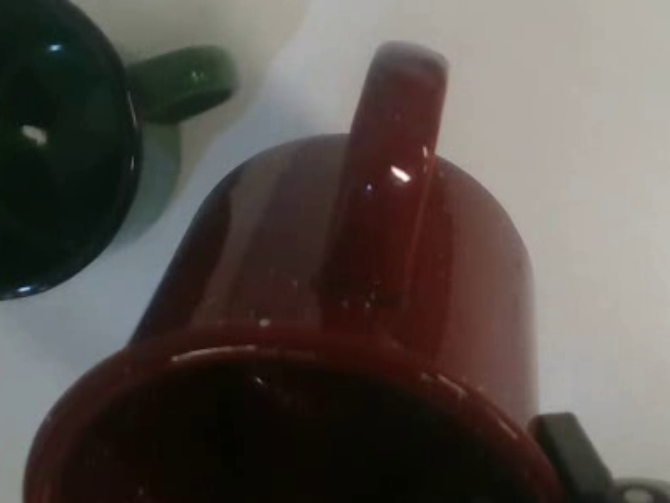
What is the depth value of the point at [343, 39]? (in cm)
Approximately 35.1 cm.
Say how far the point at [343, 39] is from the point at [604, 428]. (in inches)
Approximately 6.4 in.
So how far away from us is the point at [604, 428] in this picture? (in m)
Approximately 0.352 m.
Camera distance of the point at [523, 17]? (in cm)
Approximately 34.5 cm.
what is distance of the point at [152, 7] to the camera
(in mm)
Approximately 356 mm.
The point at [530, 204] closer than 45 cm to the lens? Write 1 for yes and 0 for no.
1
